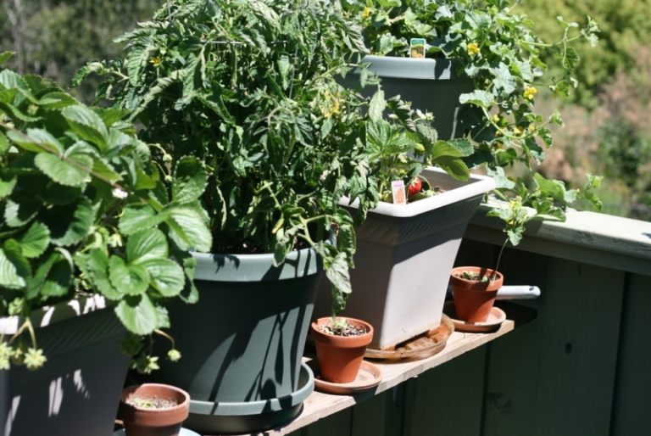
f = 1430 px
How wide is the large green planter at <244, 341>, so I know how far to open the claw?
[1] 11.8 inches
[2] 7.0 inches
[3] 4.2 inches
1

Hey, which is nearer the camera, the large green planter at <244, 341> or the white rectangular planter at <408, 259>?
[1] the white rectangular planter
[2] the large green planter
2

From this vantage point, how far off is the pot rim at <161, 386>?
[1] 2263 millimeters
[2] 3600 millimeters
1

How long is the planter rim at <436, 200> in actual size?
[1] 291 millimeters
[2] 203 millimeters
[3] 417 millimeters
1

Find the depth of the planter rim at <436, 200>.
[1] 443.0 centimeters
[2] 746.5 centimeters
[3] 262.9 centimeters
3

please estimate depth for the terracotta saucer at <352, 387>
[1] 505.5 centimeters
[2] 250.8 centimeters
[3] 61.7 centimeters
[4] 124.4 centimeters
2

